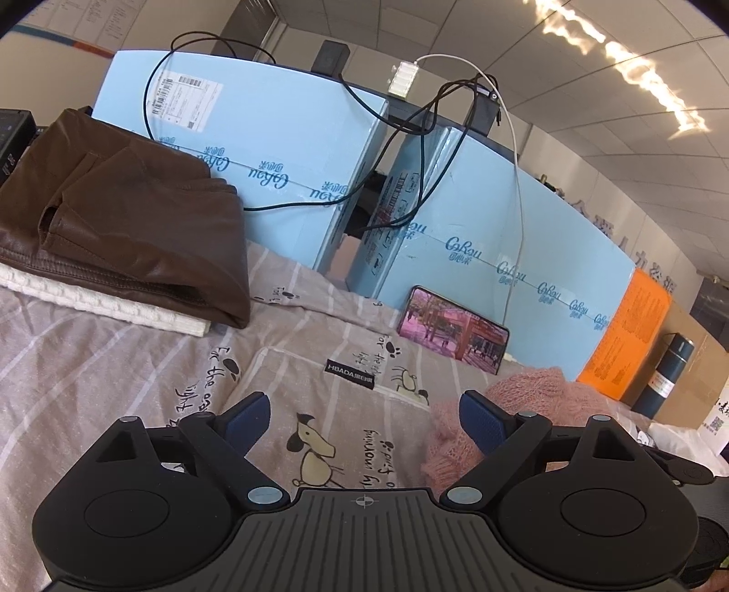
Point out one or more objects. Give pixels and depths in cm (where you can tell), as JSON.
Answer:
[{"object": "orange sheet", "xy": [634, 333], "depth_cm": 57.7}, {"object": "folded brown leather garment", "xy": [123, 219], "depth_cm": 20.2}, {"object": "dark flask", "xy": [665, 378]}, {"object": "lit phone", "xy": [451, 337], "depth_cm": 42.4}, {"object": "white knit", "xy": [105, 305], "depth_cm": 19.9}, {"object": "sweater", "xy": [538, 401]}]

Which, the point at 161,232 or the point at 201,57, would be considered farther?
the point at 201,57

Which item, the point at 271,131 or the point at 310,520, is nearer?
the point at 310,520

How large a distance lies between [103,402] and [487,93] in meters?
0.567

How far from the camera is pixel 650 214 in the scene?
11.674ft

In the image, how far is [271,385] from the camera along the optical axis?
229mm

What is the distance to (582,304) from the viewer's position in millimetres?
493

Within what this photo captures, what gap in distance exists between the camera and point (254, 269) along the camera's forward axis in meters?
0.362

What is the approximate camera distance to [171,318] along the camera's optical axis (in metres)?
0.230

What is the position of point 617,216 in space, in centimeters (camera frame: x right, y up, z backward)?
(352.9, 136.1, -369.3)

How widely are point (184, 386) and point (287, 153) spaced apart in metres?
0.300

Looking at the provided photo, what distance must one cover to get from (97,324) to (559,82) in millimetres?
3445

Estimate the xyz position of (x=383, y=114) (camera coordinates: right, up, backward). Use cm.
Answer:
(2.0, 23.4, -34.9)

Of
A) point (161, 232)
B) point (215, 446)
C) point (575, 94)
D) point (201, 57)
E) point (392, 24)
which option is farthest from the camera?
point (392, 24)

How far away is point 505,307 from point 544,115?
12.601 feet

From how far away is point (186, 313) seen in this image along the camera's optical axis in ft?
0.763

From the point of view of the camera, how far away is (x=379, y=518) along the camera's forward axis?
0.055m

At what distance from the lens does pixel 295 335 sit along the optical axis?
0.295 meters
